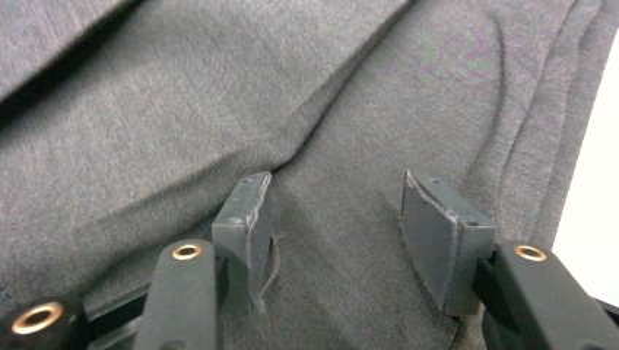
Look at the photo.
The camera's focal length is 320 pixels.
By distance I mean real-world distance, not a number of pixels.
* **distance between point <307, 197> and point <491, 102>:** 8 centimeters
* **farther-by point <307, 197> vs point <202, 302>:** 5 centimeters
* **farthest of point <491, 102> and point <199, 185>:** point <491, 102>
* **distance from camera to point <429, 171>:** 10 centimeters
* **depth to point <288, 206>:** 10 centimeters
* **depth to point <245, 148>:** 10 centimeters
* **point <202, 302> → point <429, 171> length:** 8 centimeters
